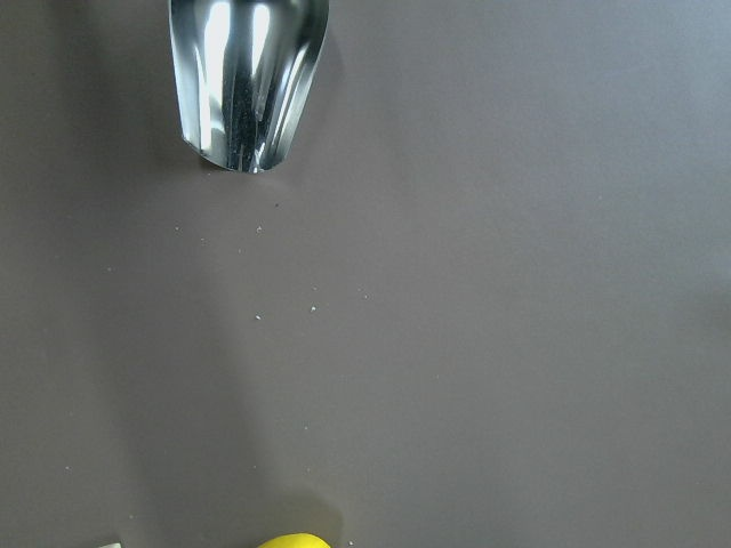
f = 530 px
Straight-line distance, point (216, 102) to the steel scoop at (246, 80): 2.3 cm.
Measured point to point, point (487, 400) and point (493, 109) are 20.9 cm apart.
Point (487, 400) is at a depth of 38.7 cm.
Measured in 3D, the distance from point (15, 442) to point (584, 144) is 45.3 cm.
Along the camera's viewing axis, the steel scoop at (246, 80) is 33.7 cm out.
